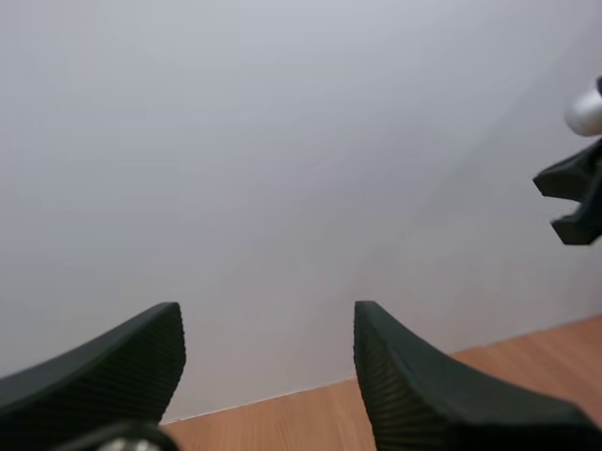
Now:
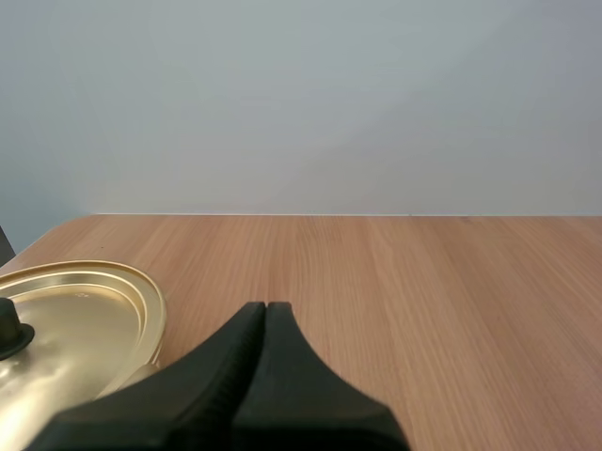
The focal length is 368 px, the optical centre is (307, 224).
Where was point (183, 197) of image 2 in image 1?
[174, 410]
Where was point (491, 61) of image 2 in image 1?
[391, 260]
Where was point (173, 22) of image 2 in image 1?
[145, 291]
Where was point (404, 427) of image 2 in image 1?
out of view
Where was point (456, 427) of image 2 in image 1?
out of view
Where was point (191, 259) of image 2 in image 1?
out of view
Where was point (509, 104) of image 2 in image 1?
[415, 283]
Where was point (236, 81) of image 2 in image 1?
[202, 318]
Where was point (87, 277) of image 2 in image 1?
out of view
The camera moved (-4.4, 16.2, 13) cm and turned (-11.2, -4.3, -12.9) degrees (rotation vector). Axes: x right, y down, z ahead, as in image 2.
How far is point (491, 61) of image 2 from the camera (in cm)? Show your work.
Same point in image 1: (391, 260)
Lens distortion: small
With the camera's turn undone = (391, 260) rotated by (11.2, 4.3, 12.9) degrees = (418, 210)
Shift in y = 210 - 61 = 149 px
Pixels from centre = 210 - 224 = -14 px
Depth = (focal length * move down - pixels from centre * move ahead) / shift = (368 * 16.2 - (-14) * 13) / 149 = (5961.6 - (-182)) / 149 = 6143.6 / 149 = 41.2 cm
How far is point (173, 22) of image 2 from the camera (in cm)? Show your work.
Same point in image 1: (145, 291)
Lens distortion: small
With the camera's turn undone = (145, 291) rotated by (11.2, 4.3, 12.9) degrees = (175, 185)
Shift in y = 185 - 22 = 163 px
Pixels from centre = 185 - 224 = -39 px
Depth = (focal length * move down - pixels from centre * move ahead) / shift = (368 * 16.2 - (-39) * 13) / 163 = (5961.6 - (-507)) / 163 = 6468.6 / 163 = 39.7 cm
